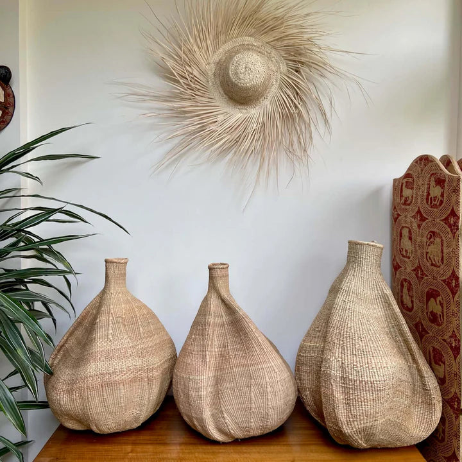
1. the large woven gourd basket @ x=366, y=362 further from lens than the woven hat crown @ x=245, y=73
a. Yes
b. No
b. No
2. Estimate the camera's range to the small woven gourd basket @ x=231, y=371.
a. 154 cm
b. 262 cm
a. 154 cm
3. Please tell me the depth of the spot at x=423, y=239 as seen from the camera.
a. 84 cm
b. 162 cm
b. 162 cm
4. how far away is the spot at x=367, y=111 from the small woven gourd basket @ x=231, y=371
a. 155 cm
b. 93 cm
b. 93 cm
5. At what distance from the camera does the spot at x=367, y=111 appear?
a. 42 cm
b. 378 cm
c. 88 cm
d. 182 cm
d. 182 cm
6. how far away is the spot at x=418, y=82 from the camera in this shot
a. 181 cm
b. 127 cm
a. 181 cm
